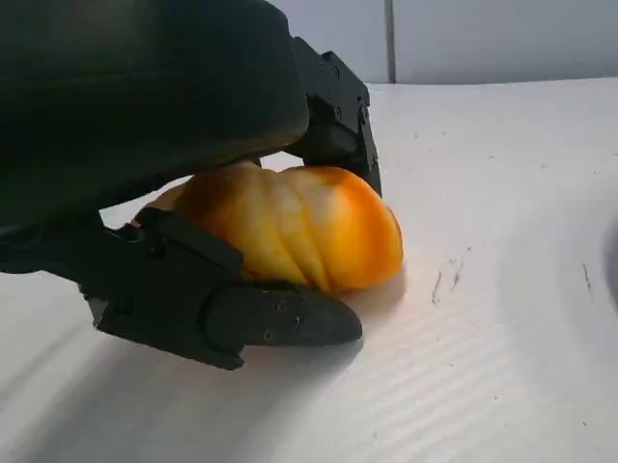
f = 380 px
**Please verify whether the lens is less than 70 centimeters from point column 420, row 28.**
yes

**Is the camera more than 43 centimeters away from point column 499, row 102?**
no

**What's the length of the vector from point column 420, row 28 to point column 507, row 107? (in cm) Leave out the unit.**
13.7

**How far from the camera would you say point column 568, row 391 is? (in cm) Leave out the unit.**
11.1

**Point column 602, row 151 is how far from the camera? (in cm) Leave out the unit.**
23.3

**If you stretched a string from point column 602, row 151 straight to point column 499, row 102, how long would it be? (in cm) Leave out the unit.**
12.4

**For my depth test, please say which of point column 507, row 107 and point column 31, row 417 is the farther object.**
point column 507, row 107

